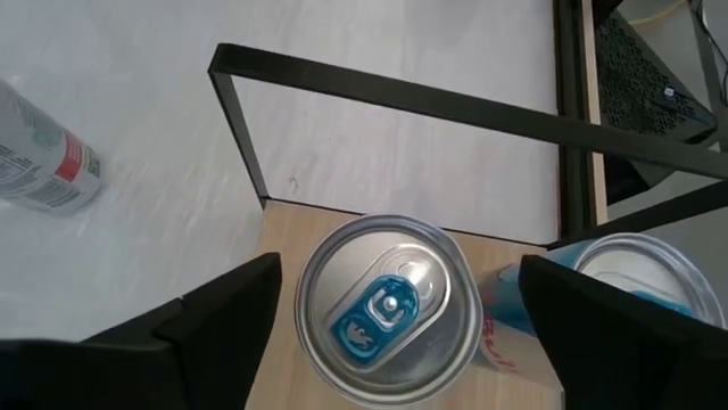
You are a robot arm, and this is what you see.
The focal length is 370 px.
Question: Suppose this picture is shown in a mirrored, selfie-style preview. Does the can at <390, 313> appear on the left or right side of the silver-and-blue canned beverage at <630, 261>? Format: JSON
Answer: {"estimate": "right"}

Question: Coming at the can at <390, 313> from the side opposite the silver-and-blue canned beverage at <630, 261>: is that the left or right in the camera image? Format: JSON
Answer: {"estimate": "left"}

